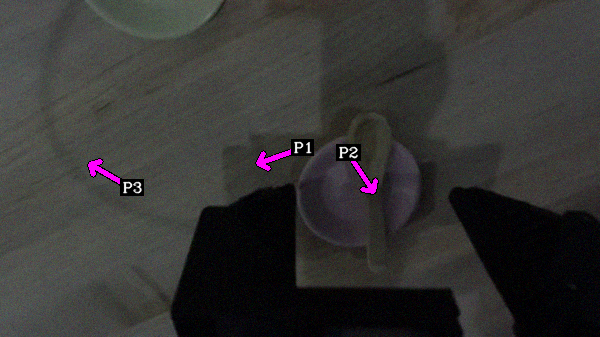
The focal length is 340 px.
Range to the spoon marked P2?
21.3 centimetres.
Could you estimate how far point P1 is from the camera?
21.7 centimetres.
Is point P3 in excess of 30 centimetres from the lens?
No.
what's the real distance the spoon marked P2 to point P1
7.5 centimetres.
